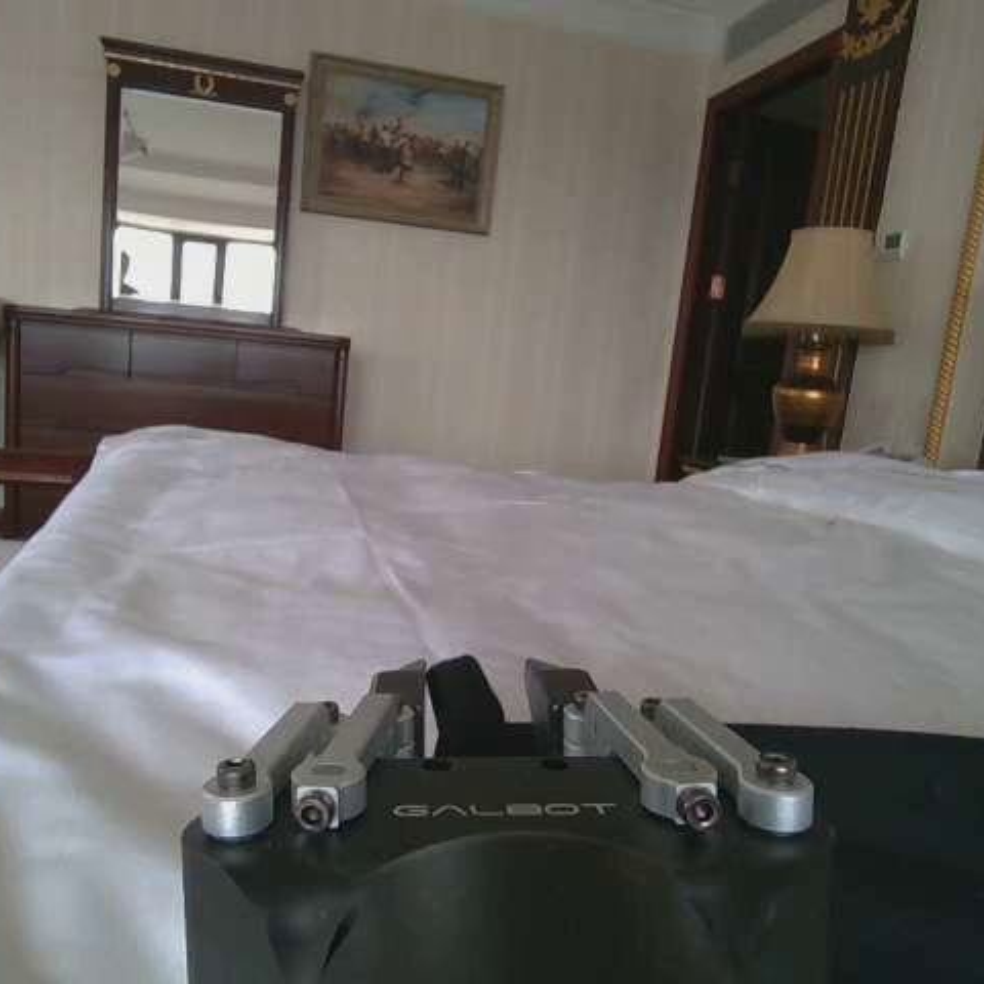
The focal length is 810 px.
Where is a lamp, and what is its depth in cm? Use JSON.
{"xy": [823, 306], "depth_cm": 234.4}
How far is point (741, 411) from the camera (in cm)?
368.9
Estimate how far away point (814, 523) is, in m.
1.218
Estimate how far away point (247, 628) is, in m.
0.479
